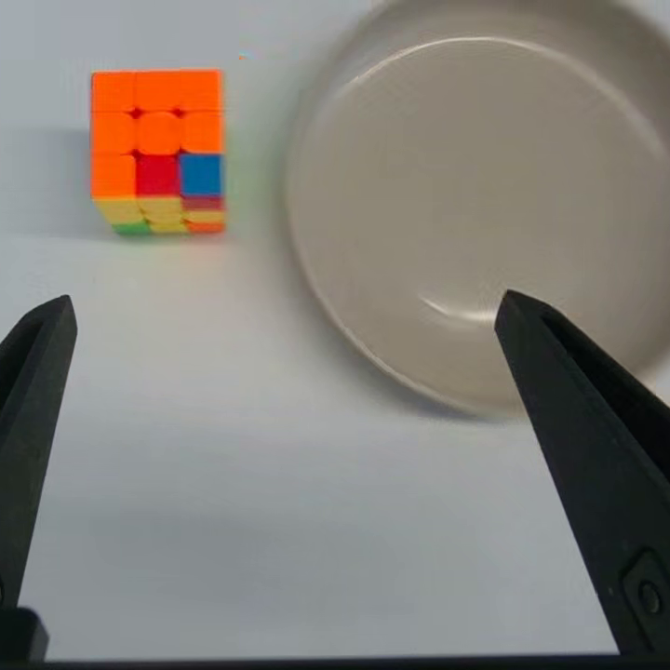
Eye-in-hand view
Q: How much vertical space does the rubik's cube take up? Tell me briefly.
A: Its top is 0.057 meters up.
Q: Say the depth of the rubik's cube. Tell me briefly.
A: Depth: 0.251 meters.
